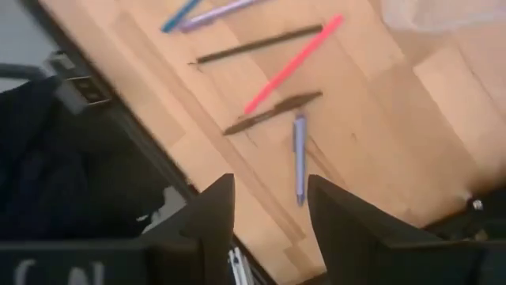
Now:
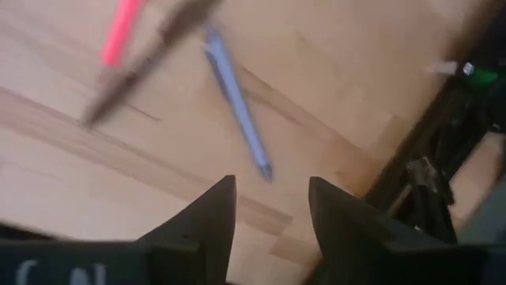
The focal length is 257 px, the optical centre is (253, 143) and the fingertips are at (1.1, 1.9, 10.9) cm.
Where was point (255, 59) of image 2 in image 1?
[319, 136]
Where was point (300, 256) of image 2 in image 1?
[302, 266]
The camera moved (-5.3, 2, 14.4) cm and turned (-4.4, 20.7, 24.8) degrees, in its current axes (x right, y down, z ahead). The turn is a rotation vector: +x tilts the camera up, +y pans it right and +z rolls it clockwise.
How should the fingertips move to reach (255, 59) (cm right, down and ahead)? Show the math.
In image 1: (319, 136)
Lens distortion: small
With the camera's turn undone = (319, 136) rotated by (4.4, -20.7, -24.8) degrees = (214, 110)
Shift in y = 110 - 59 = 51 px
Pixels from centre = 110 - 143 = -33 px
Depth = (focal length * move down - pixels from centre * move ahead) / shift = (257 * 2 - (-33) * 14.4) / 51 = (514 - (-475.2)) / 51 = 989.2 / 51 = 19.4 cm
Right of the camera = (x - centre x) * depth / focal length = (255 - 253) * 19.4 / 257 = 0.2 cm
Down from the camera = (y - centre y) * depth / focal length = (59 - 143) * 19.4 / 257 = -6.3 cm
Offset = (right, down, depth) - fingertips = (0.2, -6.3, 19.4) - (1.1, 1.9, 10.9) = (-0.9, -8.2, 8.5) cm
Between the fingers? no
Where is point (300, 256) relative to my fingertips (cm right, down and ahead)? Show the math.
In image 1: (302, 266)
Lens distortion: small
With the camera's turn undone = (302, 266) rotated by (4.4, -20.7, -24.8) degrees = (251, 229)
Shift in x = 251 - 300 = -49 px
Pixels from centre = 251 - 253 = -2 px
Depth = (focal length * move right - pixels from centre * move ahead) / shift = (257 * (-5.3) - (-2) * 14.4) / (-49) = (-1362.1 - (-28.8)) / (-49) = -1333.3 / (-49) = 27.2 cm
Right of the camera: about 5.1 cm
Down from the camera: about 12.0 cm
Offset = (right, down, depth) - fingertips = (5.1, 12.0, 27.2) - (1.1, 1.9, 10.9) = (4.0, 10.1, 16.3) cm
Between the fingers? no
